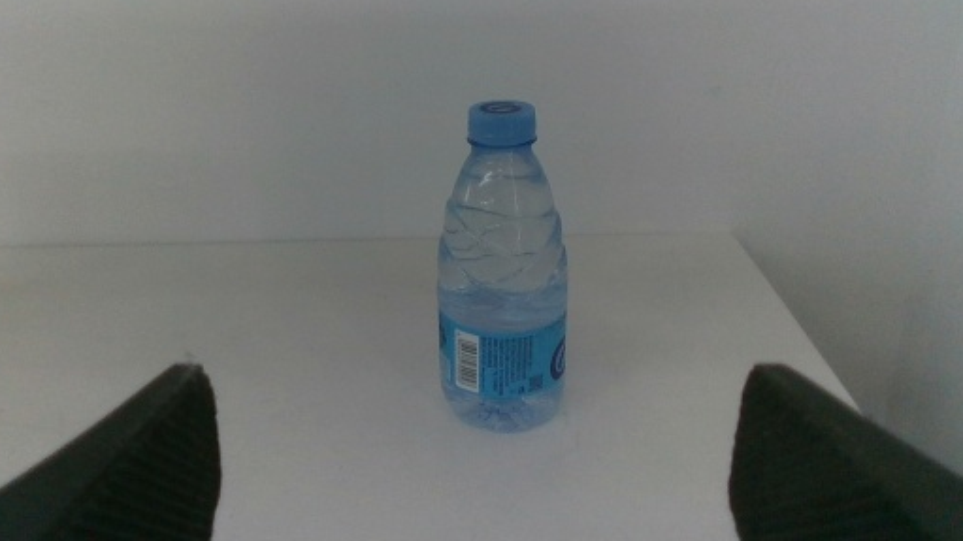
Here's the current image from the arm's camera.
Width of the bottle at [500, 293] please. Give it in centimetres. 6.0
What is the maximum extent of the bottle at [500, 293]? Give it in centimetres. 16.2
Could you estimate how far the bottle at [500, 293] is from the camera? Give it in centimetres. 39.7
